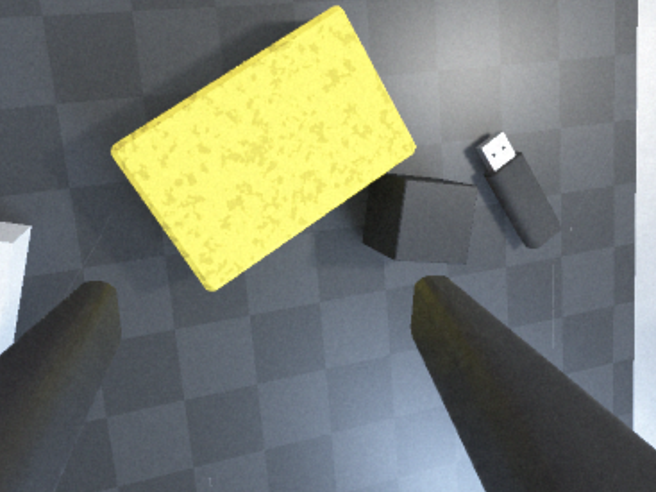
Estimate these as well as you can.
**Question:** Depth to the USB stick at column 519, row 192, please.
**Answer:** 0.231 m

**Question:** From where this photo was taken, how far away is the block at column 419, row 219?
**Answer:** 0.194 m

**Question:** Which object lies further away from the lens, point column 243, row 466 or the sponge at column 267, row 149?
**Answer:** point column 243, row 466

**Question:** How far off is point column 349, row 296 from whoever took this picture?
**Answer:** 0.225 m

**Question:** Give me the range from the camera to point column 408, row 373.
**Answer:** 0.243 m

**Question:** How far is point column 404, row 285 from where the picture was taken?
**Answer:** 0.233 m

**Question:** What's the camera depth reading for point column 315, row 487?
**Answer:** 0.240 m

